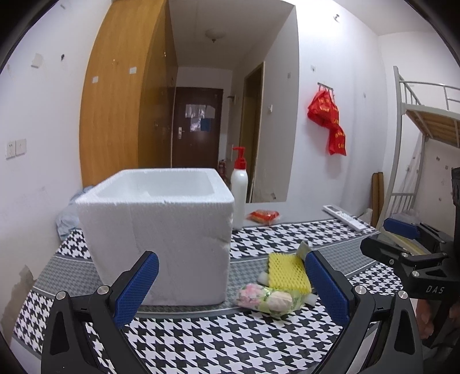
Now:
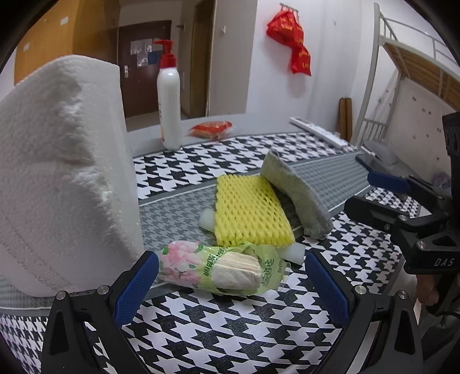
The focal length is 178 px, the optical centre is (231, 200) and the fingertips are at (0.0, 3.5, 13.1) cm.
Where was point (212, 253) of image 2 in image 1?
[269, 291]
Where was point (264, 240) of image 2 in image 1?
[294, 288]
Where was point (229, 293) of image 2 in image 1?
[272, 314]
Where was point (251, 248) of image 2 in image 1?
[287, 291]
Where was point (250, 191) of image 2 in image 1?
[289, 264]
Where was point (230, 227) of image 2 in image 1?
[277, 281]
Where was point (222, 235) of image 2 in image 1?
[273, 284]
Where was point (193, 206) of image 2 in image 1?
[253, 269]
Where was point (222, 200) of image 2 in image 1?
[272, 267]
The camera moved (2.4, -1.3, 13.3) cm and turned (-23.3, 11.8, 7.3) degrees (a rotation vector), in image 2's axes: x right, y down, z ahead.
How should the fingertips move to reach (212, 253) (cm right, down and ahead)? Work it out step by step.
Same point in image 1: (269, 291)
Lens distortion: too large to triangulate
Depth: about 11.3 cm
Right of the camera: about -1.3 cm
Down from the camera: about 3.5 cm
Offset = (right, down, depth) - fingertips = (-1.3, 3.5, 11.3) - (0.0, 3.5, 13.1) = (-1.3, 0.0, -1.8) cm
Between the fingers? yes
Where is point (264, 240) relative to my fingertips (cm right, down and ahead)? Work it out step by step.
Same point in image 1: (294, 288)
Lens distortion: too large to triangulate
Depth: about 13.8 cm
Right of the camera = (x - centre x) * depth / focal length = (264 - 231) * 13.8 / 178 = 2.6 cm
Down from the camera = (y - centre y) * depth / focal length = (240 - 200) * 13.8 / 178 = 3.1 cm
Offset = (right, down, depth) - fingertips = (2.6, 3.1, 13.8) - (0.0, 3.5, 13.1) = (2.6, -0.4, 0.7) cm
Between the fingers? maybe
